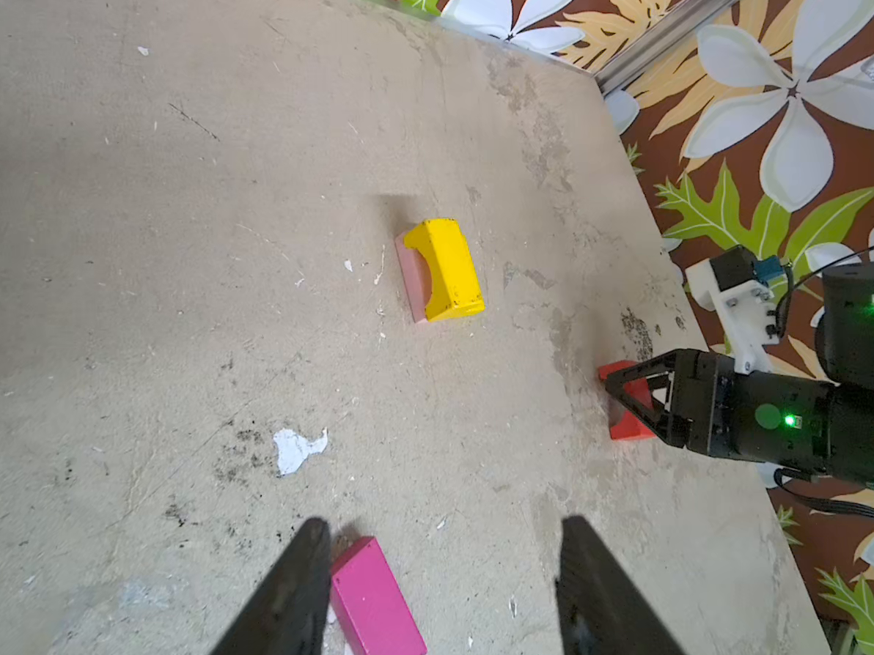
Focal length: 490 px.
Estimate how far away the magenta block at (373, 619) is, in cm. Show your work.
Real size ≈ 3.3 cm
Edges: (344, 632), (408, 604)
Apparent size = √((408 - 344)² + (632 - 604)²) = 70 px
Depth = focal length · real size / apparent size = 490 · 3.3 / 70 = 23.1 cm
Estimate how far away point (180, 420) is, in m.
0.231
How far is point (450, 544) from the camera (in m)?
0.296
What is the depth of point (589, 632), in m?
0.076
